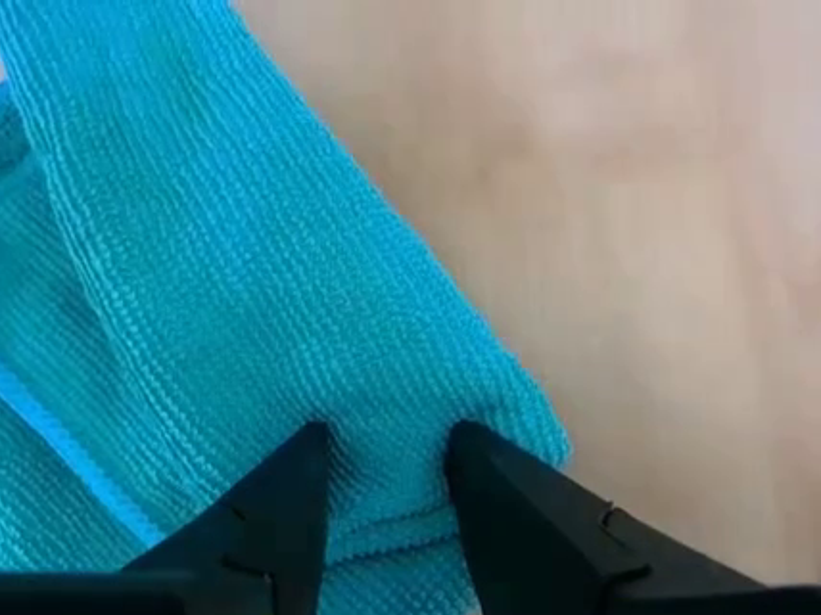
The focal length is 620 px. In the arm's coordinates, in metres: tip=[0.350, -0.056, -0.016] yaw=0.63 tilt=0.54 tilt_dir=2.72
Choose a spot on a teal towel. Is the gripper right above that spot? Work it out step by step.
Teal towel: at (135, 286)
Going straight down, the gripper lands at: (400, 459)
Offset right in the image ≈ -0.043 m
Offset up in the image ≈ 0.030 m
Image right, in the arm's axes = (cos(yaw), sin(yaw)) = (cos(0.63), sin(0.63)) = (0.808, 0.589)
Image up, in the arm's axes = (-sin(yaw), cos(yaw)) = (-0.589, 0.808)
Move = offset right × image right + offset up × image up = -0.043 × (0.808, 0.589) + 0.030 × (-0.589, 0.808) = (-0.052, -0.001) m
Target = tip + move = (0.350, -0.056) + (-0.052, -0.001) = (0.298, -0.057) m
Distance to move = √((-0.052)² + (-0.001)²) = 0.052 m
Lined up (within 0.02 m)? 0.052 ≥ 0.02, so no
